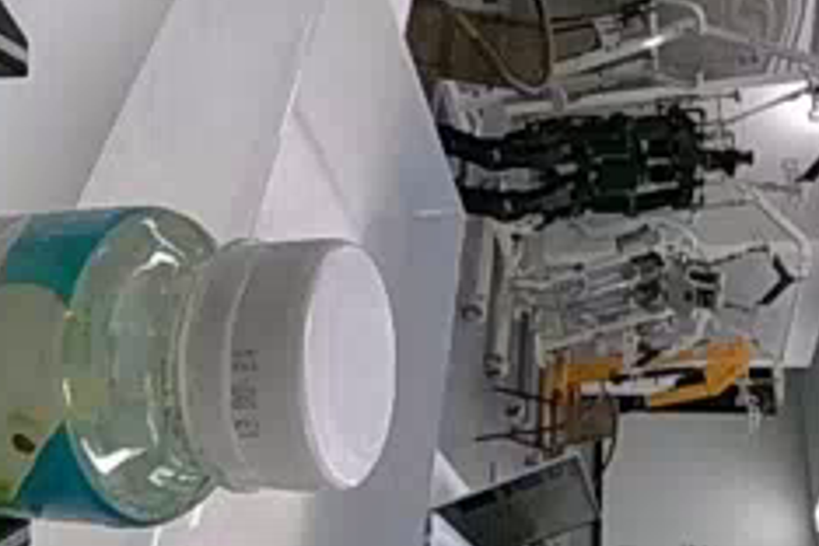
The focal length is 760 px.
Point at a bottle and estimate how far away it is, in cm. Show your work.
Location: (71, 365)
Edges: (64, 215), (64, 516)
Apparent span = 516 − 215 = 301 px
Real span ≈ 4.7 cm
Depth = focal length × real span ÷ apparent span = 760 × 4.7 ÷ 301 = 11.9 cm
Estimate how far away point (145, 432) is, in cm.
11.2
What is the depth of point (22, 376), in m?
0.11
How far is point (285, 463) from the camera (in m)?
0.11
